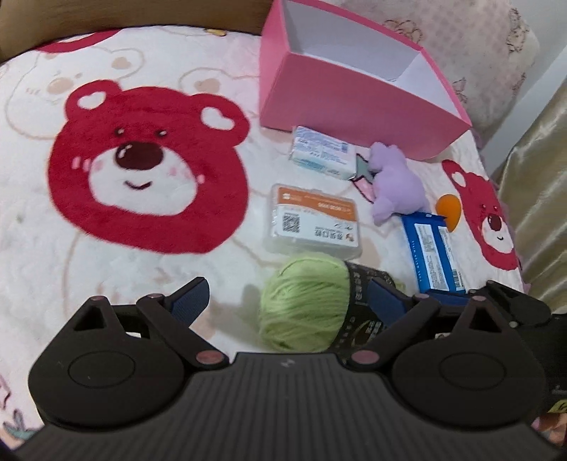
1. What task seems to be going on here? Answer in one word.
Grasping
2. depth from camera for the bear-print blanket at [149, 170]
(Unit: centimeters)
That's 23.7 centimeters.
3. Which has more distance from the camera: the green yarn ball at [304, 301] or the white-blue pack at [322, 151]?
Looks like the white-blue pack.
4. Tell me the distance from the viewpoint to the spot at pixel [378, 371]. (Unit: centimeters)
Maybe 5.9 centimeters.
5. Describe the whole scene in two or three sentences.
A black gripper reaches over a white cloth printed with red bear faces. On the cloth are a green and black bundle, a few small packs, a purple toy-like object, a small orange object and a pink box that is open and white inside.
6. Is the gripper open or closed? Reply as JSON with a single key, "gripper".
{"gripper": "open"}
